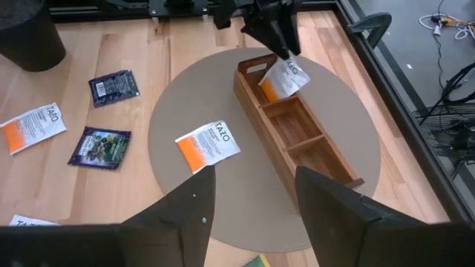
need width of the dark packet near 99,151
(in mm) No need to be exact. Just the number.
75
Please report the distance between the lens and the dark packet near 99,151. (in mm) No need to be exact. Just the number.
362
